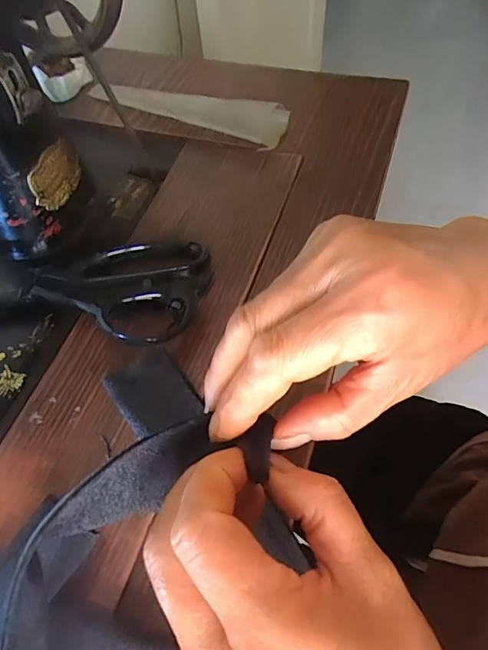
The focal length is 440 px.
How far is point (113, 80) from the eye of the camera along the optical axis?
484mm

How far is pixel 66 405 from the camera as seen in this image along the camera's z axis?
0.271m

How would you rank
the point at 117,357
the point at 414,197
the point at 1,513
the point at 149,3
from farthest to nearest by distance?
the point at 414,197 → the point at 149,3 → the point at 117,357 → the point at 1,513

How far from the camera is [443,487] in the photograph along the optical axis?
353mm

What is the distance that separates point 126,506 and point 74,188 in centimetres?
25.0

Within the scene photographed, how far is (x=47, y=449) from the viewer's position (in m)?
0.256

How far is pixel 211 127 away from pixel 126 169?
0.265 feet

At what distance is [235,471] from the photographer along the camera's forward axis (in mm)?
151

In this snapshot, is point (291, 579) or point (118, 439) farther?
point (118, 439)

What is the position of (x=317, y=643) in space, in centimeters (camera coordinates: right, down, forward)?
(1.9, 8.1, 11.2)

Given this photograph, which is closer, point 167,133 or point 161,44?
point 167,133

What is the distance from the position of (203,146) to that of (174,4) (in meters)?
0.711

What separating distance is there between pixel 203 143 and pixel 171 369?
22.3 centimetres

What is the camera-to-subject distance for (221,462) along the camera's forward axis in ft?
0.491

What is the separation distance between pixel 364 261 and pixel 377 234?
0.013 meters

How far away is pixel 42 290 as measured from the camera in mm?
298

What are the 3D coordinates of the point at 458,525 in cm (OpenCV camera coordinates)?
(12.4, 11.6, 25.6)

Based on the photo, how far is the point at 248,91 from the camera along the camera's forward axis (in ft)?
1.427

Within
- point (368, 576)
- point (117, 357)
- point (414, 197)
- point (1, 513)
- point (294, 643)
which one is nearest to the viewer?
point (294, 643)

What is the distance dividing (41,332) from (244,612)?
24.1 centimetres

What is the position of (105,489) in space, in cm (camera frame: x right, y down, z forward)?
(-5.3, 6.3, 16.9)

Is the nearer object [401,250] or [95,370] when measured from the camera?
[401,250]

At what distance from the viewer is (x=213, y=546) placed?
0.123 m
